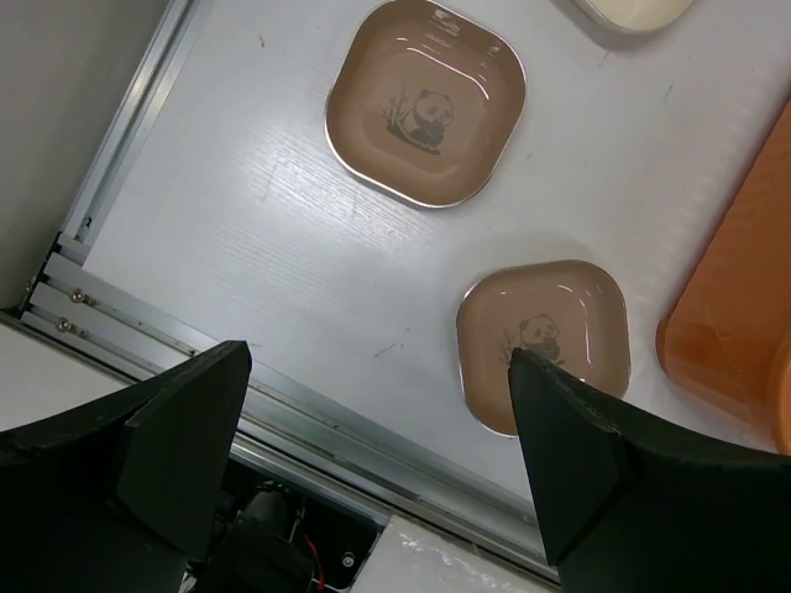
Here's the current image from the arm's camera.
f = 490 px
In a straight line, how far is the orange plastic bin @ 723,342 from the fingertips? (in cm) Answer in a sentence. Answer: The distance separating the orange plastic bin @ 723,342 from the fingertips is 30.8 cm.
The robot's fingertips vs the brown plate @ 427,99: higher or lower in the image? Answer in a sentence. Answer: In the image, the robot's fingertips appear lower than the brown plate @ 427,99.
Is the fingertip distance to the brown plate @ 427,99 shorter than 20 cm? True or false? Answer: False.
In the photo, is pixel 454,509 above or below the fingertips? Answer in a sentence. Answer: Pixel 454,509 appears below the fingertips in the photo.
